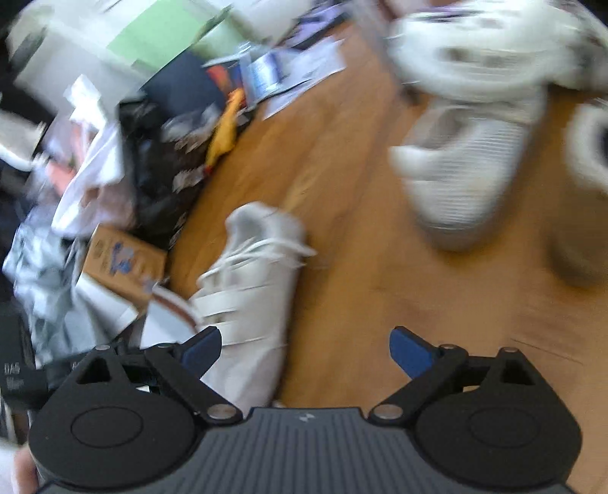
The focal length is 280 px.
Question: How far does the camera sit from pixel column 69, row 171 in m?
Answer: About 0.467 meters.

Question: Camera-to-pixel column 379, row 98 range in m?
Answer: About 0.408 meters.

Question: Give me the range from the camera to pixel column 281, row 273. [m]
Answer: About 0.324 meters.

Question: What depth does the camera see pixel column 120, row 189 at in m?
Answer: About 0.523 meters.

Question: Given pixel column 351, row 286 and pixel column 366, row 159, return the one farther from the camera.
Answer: Pixel column 366, row 159.

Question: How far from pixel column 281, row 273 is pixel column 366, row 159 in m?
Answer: About 0.194 meters.

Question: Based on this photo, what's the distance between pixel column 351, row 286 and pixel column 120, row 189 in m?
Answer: About 0.546 meters.

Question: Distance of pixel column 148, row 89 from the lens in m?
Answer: About 0.644 meters.

